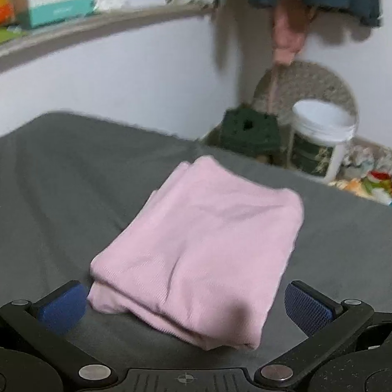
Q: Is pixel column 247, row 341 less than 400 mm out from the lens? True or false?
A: true
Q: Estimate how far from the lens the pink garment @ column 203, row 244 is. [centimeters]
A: 25.0 cm
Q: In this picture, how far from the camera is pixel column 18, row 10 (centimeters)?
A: 56.1 cm
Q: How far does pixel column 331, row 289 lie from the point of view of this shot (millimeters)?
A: 251 mm
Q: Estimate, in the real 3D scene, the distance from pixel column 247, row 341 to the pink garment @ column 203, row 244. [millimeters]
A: 85 mm
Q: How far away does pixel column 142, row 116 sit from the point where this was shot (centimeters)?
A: 84.8 cm
